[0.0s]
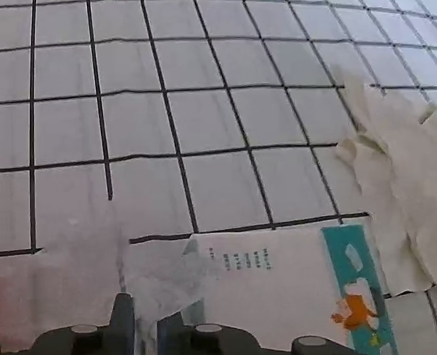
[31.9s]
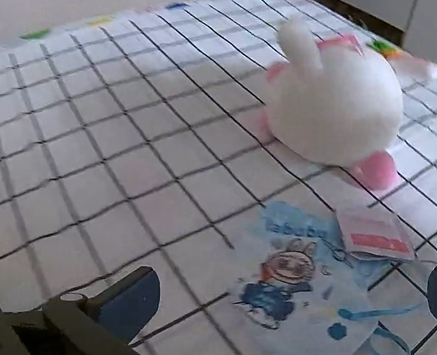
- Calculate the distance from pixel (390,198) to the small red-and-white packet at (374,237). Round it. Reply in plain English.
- The straight-line distance between pixel (390,198) and the small red-and-white packet at (374,237) is 5 centimetres.
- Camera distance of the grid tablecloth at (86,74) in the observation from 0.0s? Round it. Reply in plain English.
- The camera is separated from the grid tablecloth at (86,74) in the observation from 0.0s by 27 centimetres.
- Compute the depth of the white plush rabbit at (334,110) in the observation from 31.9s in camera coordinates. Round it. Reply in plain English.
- The camera is separated from the white plush rabbit at (334,110) in the observation from 31.9s by 27 centimetres.
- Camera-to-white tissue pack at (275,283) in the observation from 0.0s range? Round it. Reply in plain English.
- The white tissue pack at (275,283) in the observation from 0.0s is at a depth of 19 centimetres.
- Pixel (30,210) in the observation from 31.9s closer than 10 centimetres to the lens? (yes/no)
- no
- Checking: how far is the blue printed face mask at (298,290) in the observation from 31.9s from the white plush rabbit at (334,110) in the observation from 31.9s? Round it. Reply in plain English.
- As the crow flies, the blue printed face mask at (298,290) in the observation from 31.9s to the white plush rabbit at (334,110) in the observation from 31.9s is 12 centimetres.
